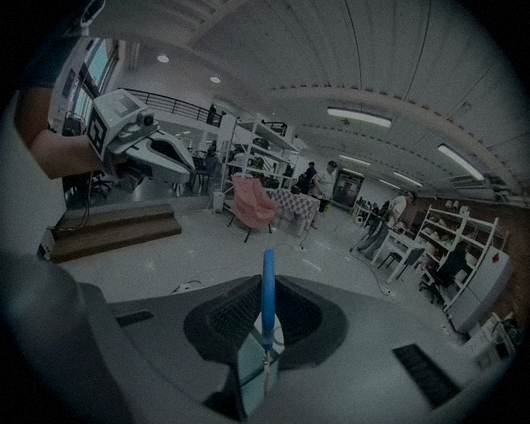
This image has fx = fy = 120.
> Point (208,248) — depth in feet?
5.1
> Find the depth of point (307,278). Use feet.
5.0
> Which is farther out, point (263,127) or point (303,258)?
point (263,127)
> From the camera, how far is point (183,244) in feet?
4.8
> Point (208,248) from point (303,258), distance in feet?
4.7
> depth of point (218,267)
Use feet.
4.4
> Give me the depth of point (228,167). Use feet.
9.1
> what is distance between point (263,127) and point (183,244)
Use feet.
8.2
